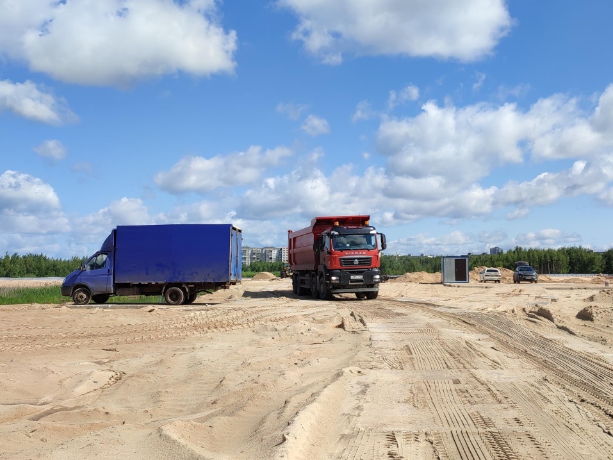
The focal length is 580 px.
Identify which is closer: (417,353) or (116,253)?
(417,353)

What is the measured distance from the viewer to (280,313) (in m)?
20.3

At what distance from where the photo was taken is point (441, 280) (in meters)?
51.9

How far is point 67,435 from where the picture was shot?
242 inches

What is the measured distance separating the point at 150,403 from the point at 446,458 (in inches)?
170

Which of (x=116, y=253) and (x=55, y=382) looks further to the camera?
(x=116, y=253)

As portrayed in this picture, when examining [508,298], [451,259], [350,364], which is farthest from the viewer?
[451,259]

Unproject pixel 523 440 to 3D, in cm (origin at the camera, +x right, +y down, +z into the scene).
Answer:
(216, 209, 578)

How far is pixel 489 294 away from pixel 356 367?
24918 millimetres

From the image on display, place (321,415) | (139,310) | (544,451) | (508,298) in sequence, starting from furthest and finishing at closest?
1. (508,298)
2. (139,310)
3. (321,415)
4. (544,451)

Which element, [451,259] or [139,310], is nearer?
[139,310]

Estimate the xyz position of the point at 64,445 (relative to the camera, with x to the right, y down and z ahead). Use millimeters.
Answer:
(-2304, 2058, 5814)

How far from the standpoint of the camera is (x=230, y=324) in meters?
17.7

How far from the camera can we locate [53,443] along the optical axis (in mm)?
5912

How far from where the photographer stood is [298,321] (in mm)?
17259

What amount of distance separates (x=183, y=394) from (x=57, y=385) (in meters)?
2.15

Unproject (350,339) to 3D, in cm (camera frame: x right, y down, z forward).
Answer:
(107, 260, 1398)

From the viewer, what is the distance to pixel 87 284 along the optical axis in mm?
25253

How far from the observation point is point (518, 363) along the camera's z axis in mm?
10174

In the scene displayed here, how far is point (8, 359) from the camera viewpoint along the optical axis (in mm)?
11604

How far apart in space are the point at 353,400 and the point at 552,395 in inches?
105

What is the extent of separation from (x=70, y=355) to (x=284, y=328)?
5.44m

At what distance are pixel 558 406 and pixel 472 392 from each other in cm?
119
